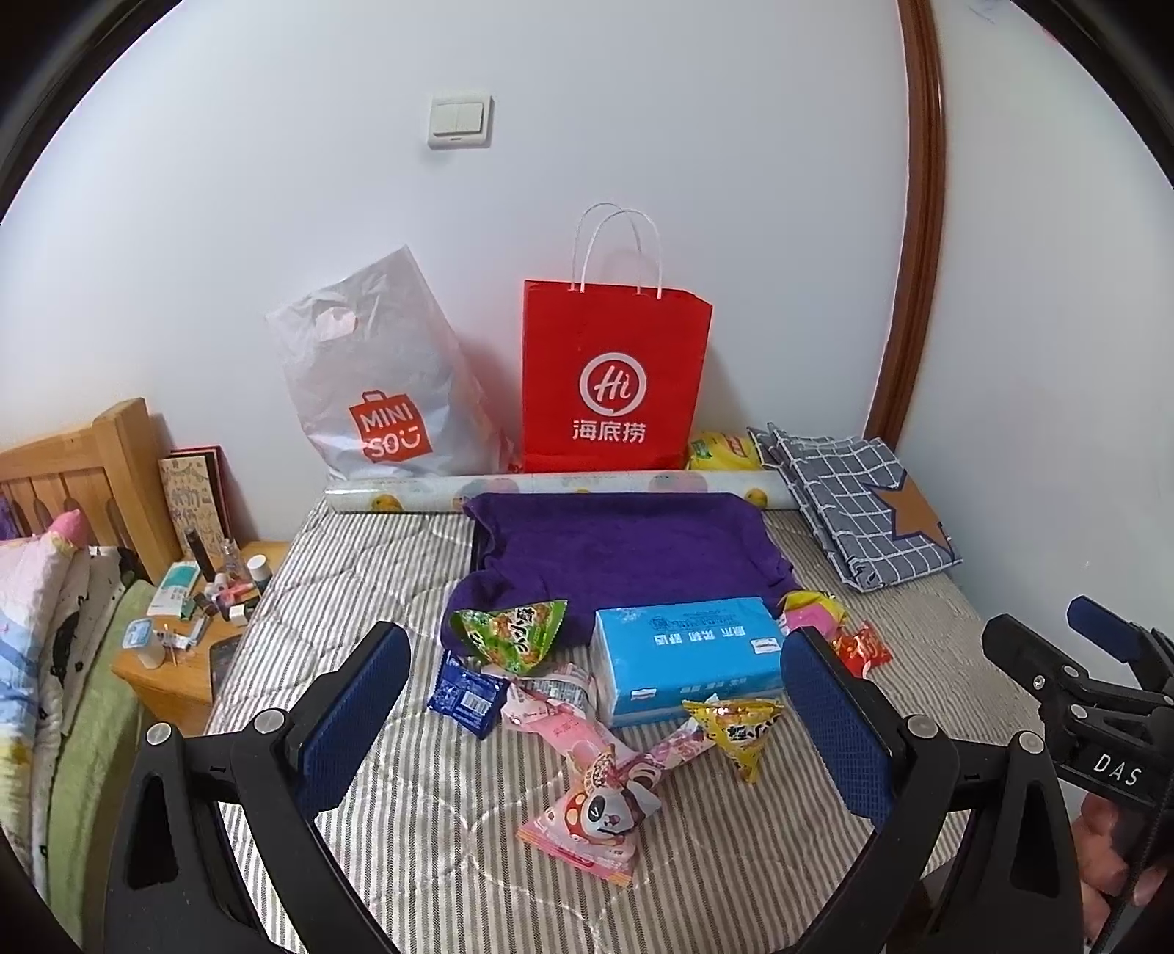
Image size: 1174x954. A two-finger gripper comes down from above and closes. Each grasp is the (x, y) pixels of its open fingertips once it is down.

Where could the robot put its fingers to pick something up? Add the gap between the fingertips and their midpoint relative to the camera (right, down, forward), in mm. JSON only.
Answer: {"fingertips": [[562, 779], [661, 825]], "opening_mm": 69, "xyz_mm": [9, 187, 233]}

